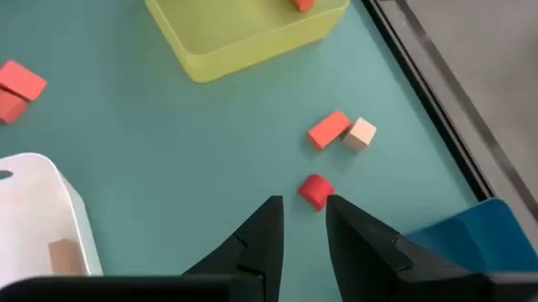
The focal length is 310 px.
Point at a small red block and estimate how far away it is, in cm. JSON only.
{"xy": [316, 189], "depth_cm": 38.2}
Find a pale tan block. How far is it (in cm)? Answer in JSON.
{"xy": [357, 140], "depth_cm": 41.5}
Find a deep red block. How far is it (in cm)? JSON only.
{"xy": [3, 104], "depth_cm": 34.7}
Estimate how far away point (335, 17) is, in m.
0.459
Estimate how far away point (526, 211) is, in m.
1.524
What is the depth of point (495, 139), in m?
1.662
